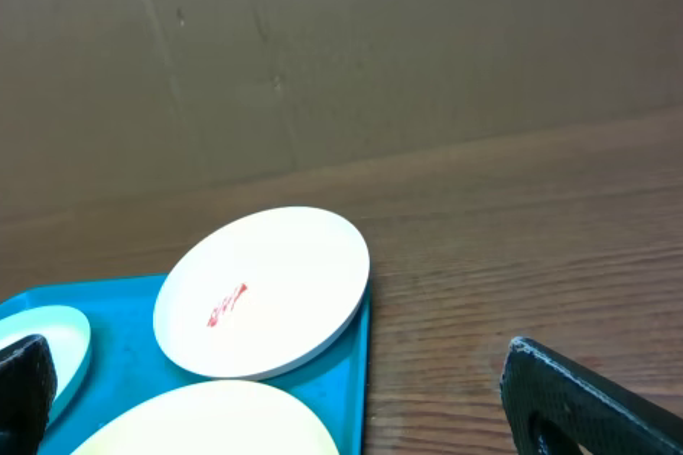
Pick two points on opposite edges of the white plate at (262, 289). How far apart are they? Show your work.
Actual size ≈ 18.0 cm
Edge pixels: (160, 346), (364, 244)
Size in the image = √((364 - 160)² + (346 - 244)²) = 228 px
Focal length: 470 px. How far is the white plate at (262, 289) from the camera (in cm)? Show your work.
Depth = focal length · actual size / size in the image = 470 · 18.0 / 228 = 37.1 cm
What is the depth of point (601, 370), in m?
0.269
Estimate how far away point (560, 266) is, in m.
0.350
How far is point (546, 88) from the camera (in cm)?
53.0
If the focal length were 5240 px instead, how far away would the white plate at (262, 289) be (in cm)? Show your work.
Depth = focal length · actual size / size in the image = 5240 · 18.0 / 228 = 413.7 cm
